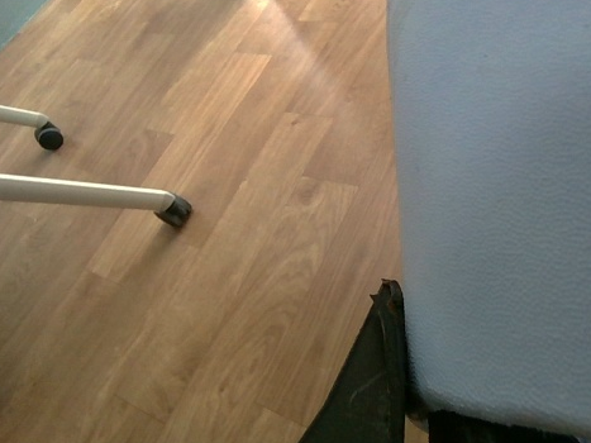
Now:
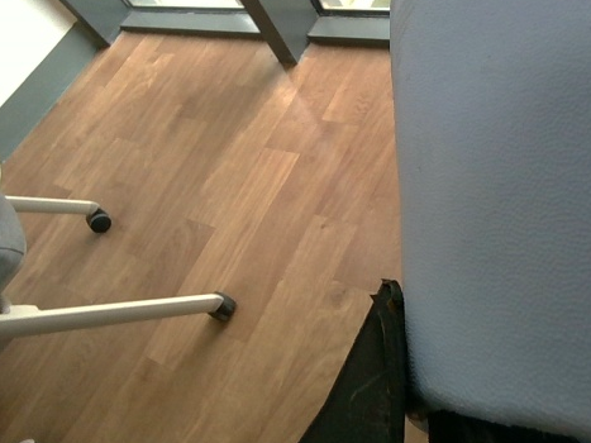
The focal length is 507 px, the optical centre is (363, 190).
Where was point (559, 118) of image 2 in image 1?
moved
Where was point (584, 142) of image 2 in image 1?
moved
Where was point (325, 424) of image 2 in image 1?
on the gripper
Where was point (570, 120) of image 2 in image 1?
moved
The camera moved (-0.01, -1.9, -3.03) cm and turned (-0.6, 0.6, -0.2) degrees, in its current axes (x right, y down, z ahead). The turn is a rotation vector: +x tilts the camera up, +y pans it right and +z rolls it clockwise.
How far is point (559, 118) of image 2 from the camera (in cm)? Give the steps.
Match in image 1: it moved, so can't triangulate
Estimated depth: about 6.4 cm
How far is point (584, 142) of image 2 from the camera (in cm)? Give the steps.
Match in image 1: it moved, so can't triangulate
Estimated depth: about 6.2 cm
